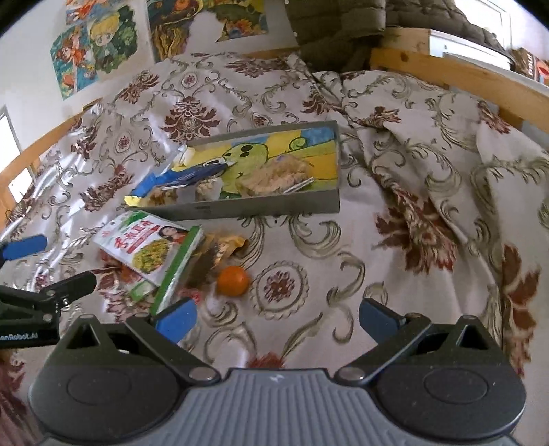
Tell me how far it is between pixel (337, 348) and pixel (335, 201).
(a) 759 mm
(b) 84 mm
(c) 364 mm
(d) 174 mm
(d)
Which is the far one, pixel (310, 314) or pixel (335, 201)?
(a) pixel (335, 201)
(b) pixel (310, 314)
(a)
is pixel (265, 148) further away than 270 mm from cam
(a) Yes
(b) No
(a)
What's the additional depth of pixel (77, 232) compared with pixel (146, 386)?
(a) 1890 mm
(b) 312 mm
(c) 1037 mm
(d) 569 mm
(b)
Which of these is closer to the viewer: pixel (425, 140) or pixel (337, 348)?
(a) pixel (337, 348)
(b) pixel (425, 140)
(a)
Estimate the true distance between pixel (265, 148) and pixel (425, 140).
(a) 537 mm
(b) 176 mm
(c) 307 mm
(d) 101 mm
(c)
